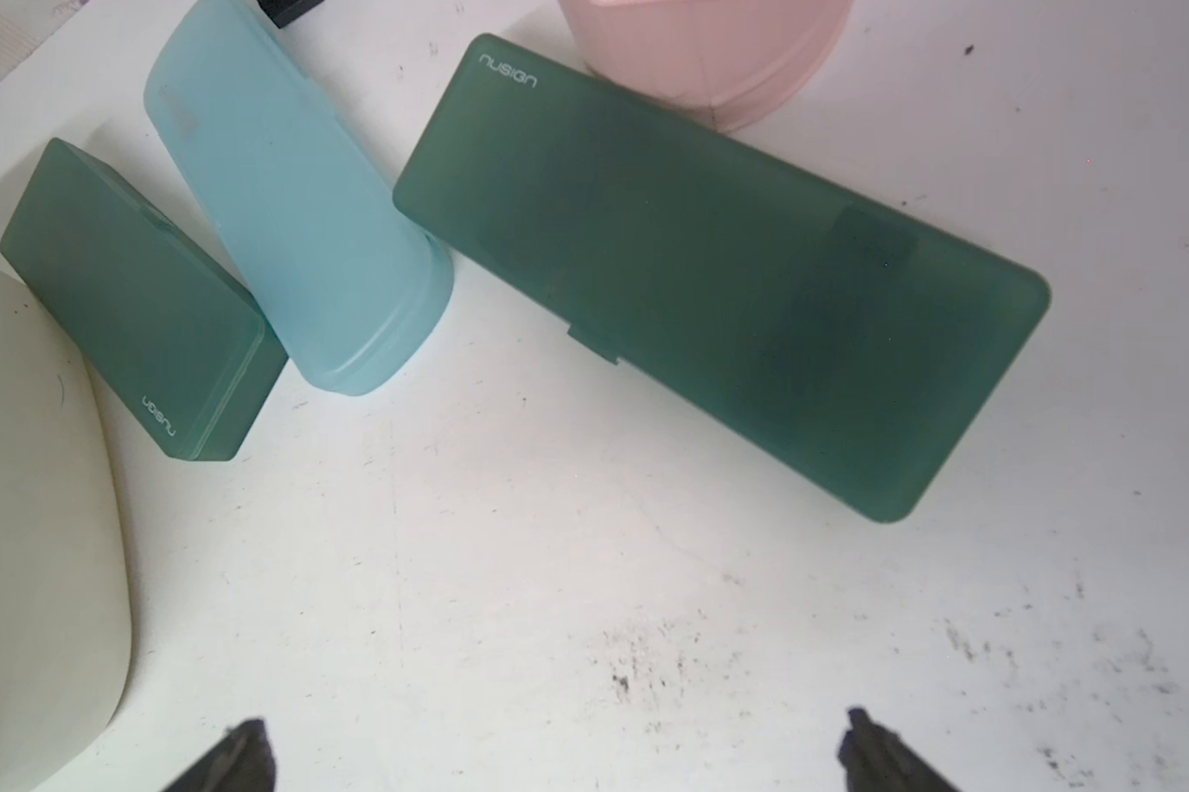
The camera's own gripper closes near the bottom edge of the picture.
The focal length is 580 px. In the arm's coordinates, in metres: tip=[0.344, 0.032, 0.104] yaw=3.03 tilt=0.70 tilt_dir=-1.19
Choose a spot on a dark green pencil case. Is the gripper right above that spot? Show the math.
Dark green pencil case: at (718, 276)
Spot straight below the gripper: (660, 639)
Offset right in the image: about 0.023 m
Offset up in the image: about 0.101 m
Image right, in the arm's axes = (cos(yaw), sin(yaw)) = (cos(3.03), sin(3.03)) = (-0.994, 0.111)
Image up, in the arm's axes = (-sin(yaw), cos(yaw)) = (-0.111, -0.994)
Move = offset right * image right + offset up * image up = 0.023 * (-0.994, 0.111) + 0.101 * (-0.111, -0.994) = (-0.034, -0.098) m
Goal = tip + move = (0.344, 0.032) + (-0.034, -0.098) = (0.310, -0.066) m
Distance to move = sqrt((-0.034)^2 + (-0.098)^2) = 0.104 m
Lined up (within 0.02 m)? 0.104 >= 0.02, so no
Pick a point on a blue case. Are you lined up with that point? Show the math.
Blue case: at (286, 194)
Spot straight below the gripper: (660, 639)
Offset right in the image: about -0.152 m
Offset up in the image: about 0.162 m
Image right, in the arm's axes = (cos(yaw), sin(yaw)) = (cos(3.03), sin(3.03)) = (-0.994, 0.111)
Image up, in the arm's axes = (-sin(yaw), cos(yaw)) = (-0.111, -0.994)
Move = offset right * image right + offset up * image up = -0.152 * (-0.994, 0.111) + 0.162 * (-0.111, -0.994) = (0.133, -0.178) m
Goal = tip + move = (0.344, 0.032) + (0.133, -0.178) = (0.477, -0.146) m
Distance to move = sqrt(0.133^2 + (-0.178)^2) = 0.222 m
Lined up (within 0.02 m)? 0.222 >= 0.02, so no
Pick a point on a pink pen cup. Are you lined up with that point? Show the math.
Pink pen cup: at (701, 15)
Spot straight below the gripper: (660, 639)
Offset right in the image: about 0.023 m
Offset up in the image: about 0.159 m
Image right, in the arm's axes = (cos(yaw), sin(yaw)) = (cos(3.03), sin(3.03)) = (-0.994, 0.111)
Image up, in the arm's axes = (-sin(yaw), cos(yaw)) = (-0.111, -0.994)
Move = offset right * image right + offset up * image up = 0.023 * (-0.994, 0.111) + 0.159 * (-0.111, -0.994) = (-0.041, -0.155) m
Goal = tip + move = (0.344, 0.032) + (-0.041, -0.155) = (0.303, -0.123) m
Distance to move = sqrt((-0.041)^2 + (-0.155)^2) = 0.160 m
Lined up (within 0.02 m)? 0.160 >= 0.02, so no
